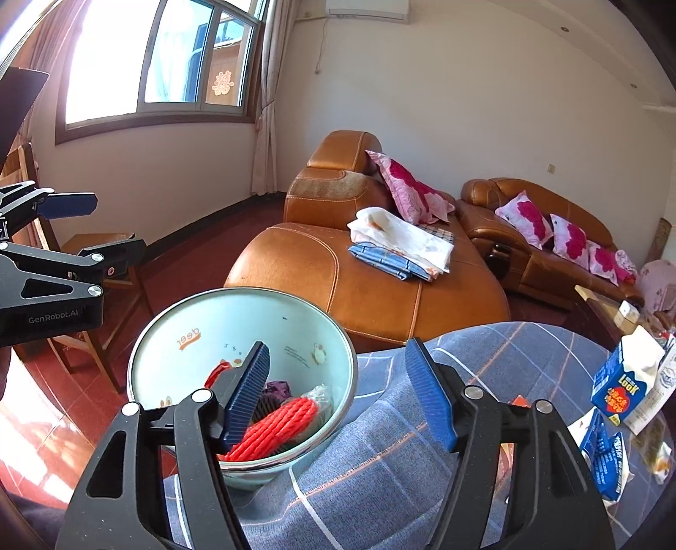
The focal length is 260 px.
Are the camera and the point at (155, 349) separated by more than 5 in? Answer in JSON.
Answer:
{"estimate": true}
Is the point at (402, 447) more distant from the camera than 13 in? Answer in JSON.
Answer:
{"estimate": false}
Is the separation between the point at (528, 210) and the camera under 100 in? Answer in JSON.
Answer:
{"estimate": true}
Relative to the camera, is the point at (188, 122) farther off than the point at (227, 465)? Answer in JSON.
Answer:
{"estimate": true}
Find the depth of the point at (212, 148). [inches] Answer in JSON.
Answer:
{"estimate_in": 67.5}
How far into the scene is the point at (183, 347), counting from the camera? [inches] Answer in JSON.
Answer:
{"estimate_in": 10.9}
